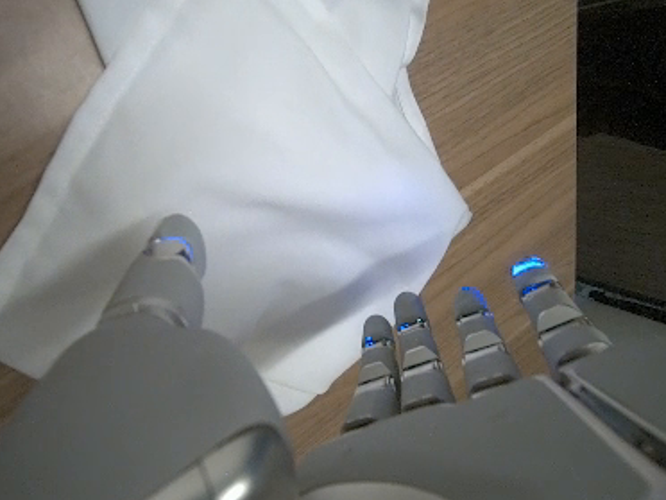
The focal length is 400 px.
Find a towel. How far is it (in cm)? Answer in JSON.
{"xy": [262, 126], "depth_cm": 19.3}
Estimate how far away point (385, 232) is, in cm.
23.5
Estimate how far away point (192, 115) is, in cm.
18.5
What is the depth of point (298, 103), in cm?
19.6
